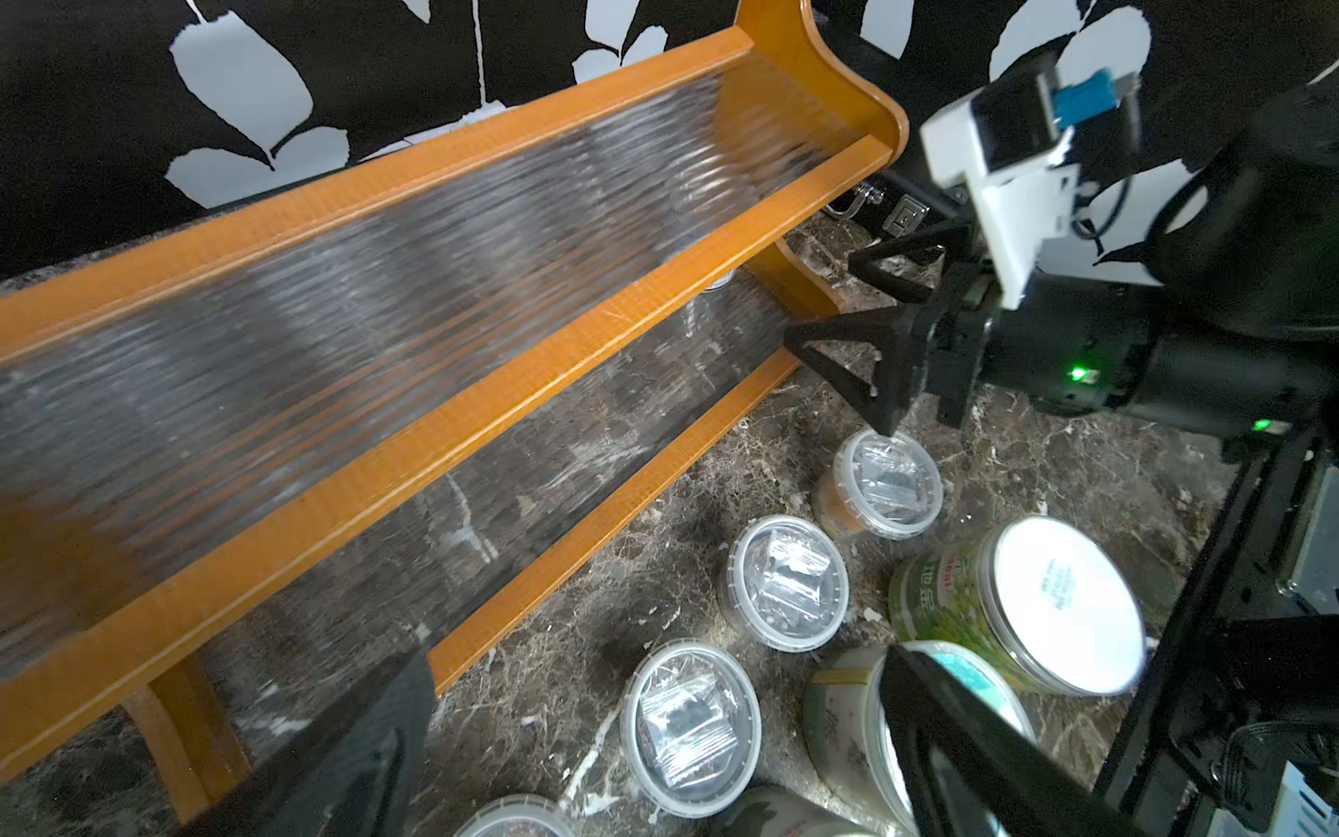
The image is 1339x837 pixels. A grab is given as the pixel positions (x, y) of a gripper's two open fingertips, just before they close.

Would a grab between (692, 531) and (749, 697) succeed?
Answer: No

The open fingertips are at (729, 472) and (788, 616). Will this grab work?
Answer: No

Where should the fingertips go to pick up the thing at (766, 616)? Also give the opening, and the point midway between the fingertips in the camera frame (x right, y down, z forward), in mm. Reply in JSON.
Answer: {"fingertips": [[739, 516], [801, 669]], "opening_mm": 90, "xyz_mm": [70, 107, 294]}

